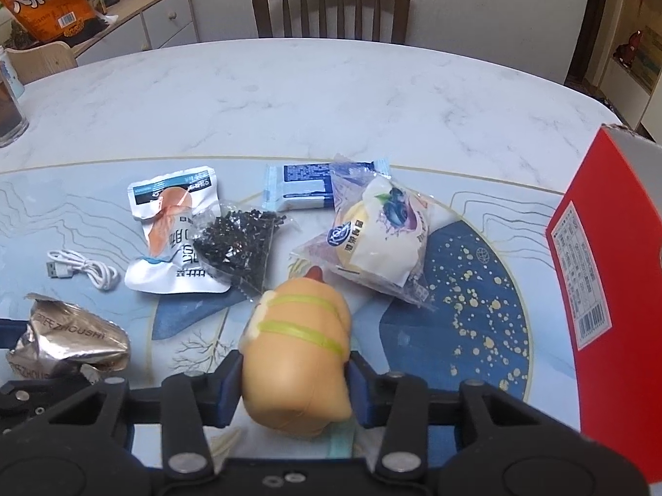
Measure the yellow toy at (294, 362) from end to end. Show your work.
Actual span ≈ 6.3 cm
Edges: (294, 278), (295, 435)
Span in pixels = √((295 - 294)² + (435 - 278)²) = 157 px
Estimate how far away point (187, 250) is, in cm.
22.5
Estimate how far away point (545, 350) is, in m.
0.19
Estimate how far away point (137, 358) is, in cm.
20.3
